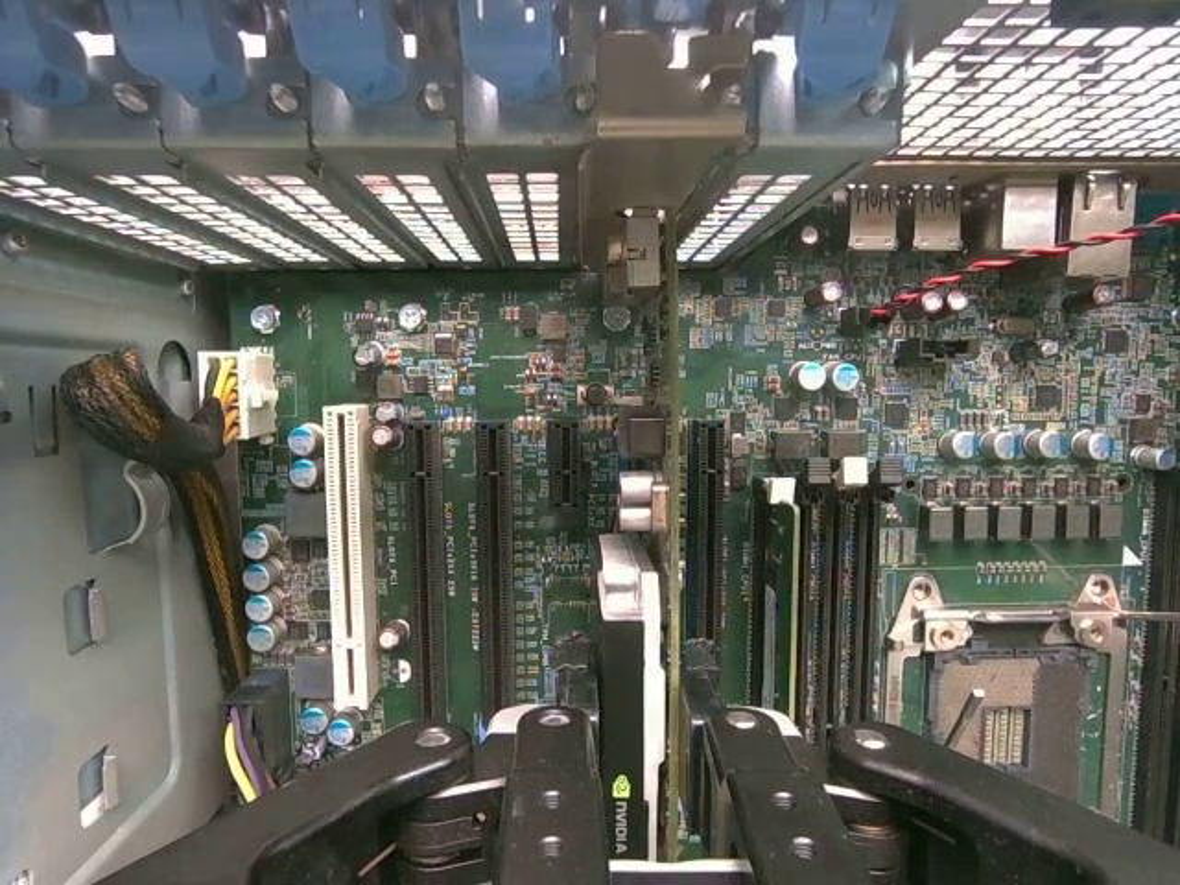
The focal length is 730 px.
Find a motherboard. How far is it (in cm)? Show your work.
Location: (919, 469)
Opposite edges: (240, 465), (1154, 524)
Size in pixels = √((1154 − 240)² + (524 − 465)²) = 916 px
Physical size ≈ 27.6 cm
Depth = focal length × physical size / size in pixels = 730 × 27.6 / 916 = 22.0 cm
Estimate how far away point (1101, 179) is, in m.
0.181
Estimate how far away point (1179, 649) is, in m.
0.223
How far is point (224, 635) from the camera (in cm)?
20.6
